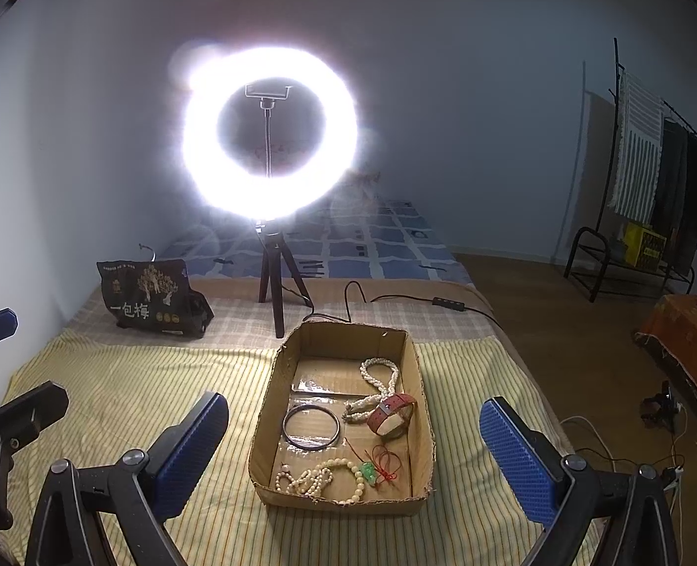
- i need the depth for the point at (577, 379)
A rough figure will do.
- 34 inches.
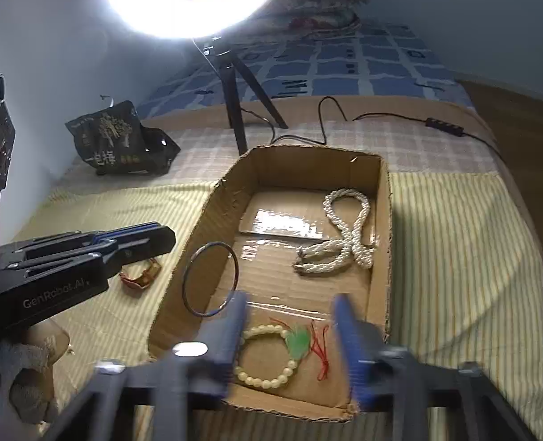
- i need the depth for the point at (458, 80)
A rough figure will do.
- 48 inches.
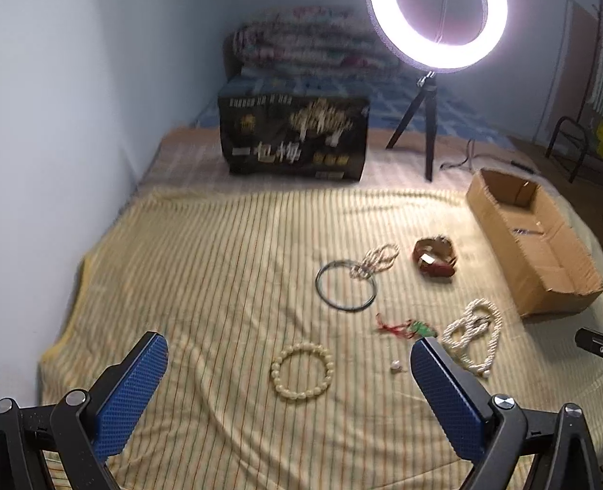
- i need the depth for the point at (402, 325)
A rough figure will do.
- 12 inches.
